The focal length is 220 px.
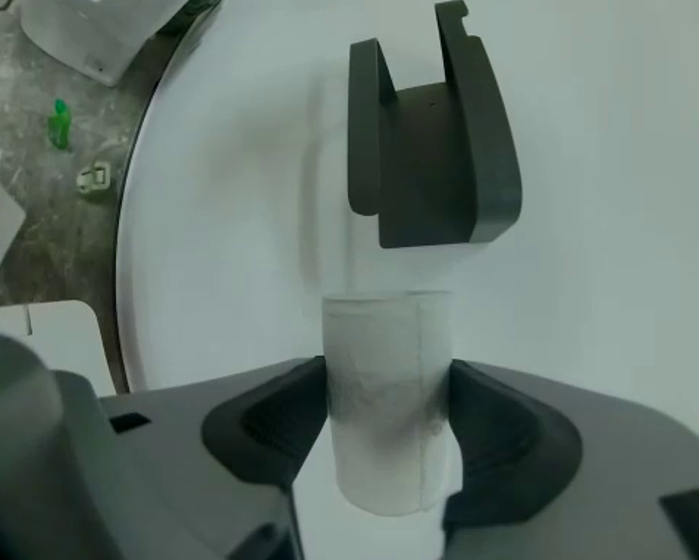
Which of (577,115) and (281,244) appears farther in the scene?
(281,244)

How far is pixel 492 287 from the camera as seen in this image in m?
0.156

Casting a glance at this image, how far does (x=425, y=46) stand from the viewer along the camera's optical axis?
16.4 cm

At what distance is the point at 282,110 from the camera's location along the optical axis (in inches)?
10.24

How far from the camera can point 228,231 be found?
0.305m

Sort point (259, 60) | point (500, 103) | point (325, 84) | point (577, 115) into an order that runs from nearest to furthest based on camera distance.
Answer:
point (500, 103) < point (577, 115) < point (325, 84) < point (259, 60)

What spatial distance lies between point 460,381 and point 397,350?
0.029m

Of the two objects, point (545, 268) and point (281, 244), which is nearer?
point (545, 268)

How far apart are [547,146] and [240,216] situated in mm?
365

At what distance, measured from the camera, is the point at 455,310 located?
0.565ft

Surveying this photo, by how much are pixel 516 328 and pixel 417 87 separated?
25.0cm

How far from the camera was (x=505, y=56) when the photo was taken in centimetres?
12.3

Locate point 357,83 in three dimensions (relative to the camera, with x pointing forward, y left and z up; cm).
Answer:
(12.2, 0.1, 13.7)

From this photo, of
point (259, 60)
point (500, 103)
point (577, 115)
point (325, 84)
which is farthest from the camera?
point (259, 60)

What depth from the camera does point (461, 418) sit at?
7.7 centimetres

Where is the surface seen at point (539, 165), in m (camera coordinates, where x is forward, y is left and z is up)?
(0.128, -0.158, 0.094)

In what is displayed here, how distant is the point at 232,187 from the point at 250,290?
155mm

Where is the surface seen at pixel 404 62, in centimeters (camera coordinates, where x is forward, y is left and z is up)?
(17.8, -5.2, 24.9)

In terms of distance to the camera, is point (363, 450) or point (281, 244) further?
point (281, 244)

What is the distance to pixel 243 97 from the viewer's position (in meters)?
0.306

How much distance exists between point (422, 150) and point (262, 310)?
25.2cm

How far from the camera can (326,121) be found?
0.227 meters

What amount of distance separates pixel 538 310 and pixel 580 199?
0.338ft
